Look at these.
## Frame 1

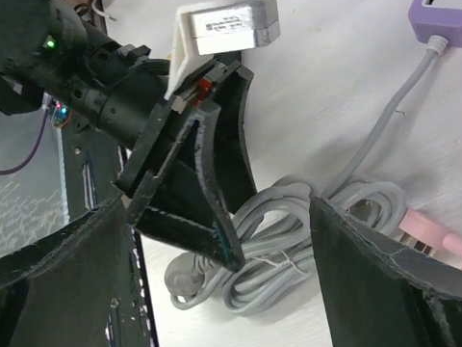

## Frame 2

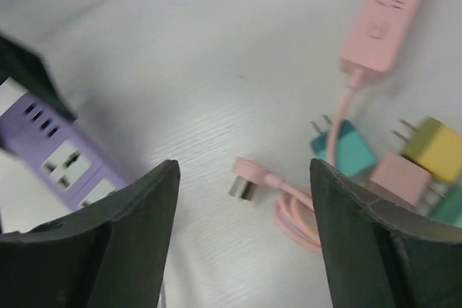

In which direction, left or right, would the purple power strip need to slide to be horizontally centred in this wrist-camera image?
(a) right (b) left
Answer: a
